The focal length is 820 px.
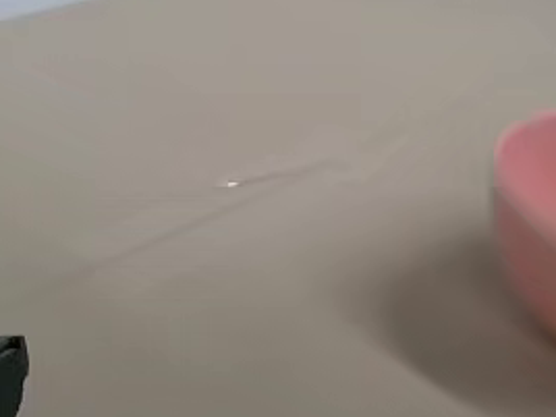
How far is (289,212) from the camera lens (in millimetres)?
393

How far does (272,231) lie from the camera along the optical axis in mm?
377

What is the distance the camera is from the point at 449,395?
0.274 meters

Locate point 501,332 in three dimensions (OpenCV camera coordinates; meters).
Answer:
(0.082, 0.046, 0.303)

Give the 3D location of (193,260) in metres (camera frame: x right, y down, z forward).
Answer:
(-0.037, 0.023, 0.356)

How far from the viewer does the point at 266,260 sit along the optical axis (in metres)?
0.355

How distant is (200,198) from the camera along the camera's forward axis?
408 millimetres

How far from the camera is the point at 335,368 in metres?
0.289

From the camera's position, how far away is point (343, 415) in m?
0.267

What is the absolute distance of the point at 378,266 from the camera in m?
0.347

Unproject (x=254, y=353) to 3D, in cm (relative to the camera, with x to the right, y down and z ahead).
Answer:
(-0.9, 5.4, 29.7)

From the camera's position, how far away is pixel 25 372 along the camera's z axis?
0.100 metres
